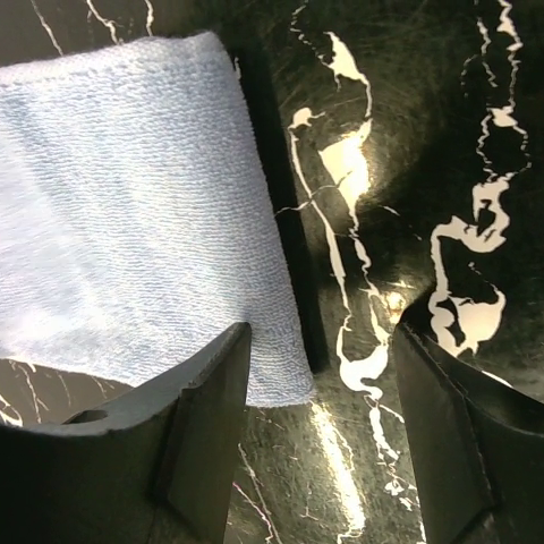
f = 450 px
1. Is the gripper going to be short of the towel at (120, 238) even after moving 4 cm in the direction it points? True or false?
false
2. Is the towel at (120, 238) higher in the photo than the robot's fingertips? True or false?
True.
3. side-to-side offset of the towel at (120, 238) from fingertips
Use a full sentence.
The horizontal offset in the image from the tool tip to the towel at (120, 238) is 0.068 m to the left.
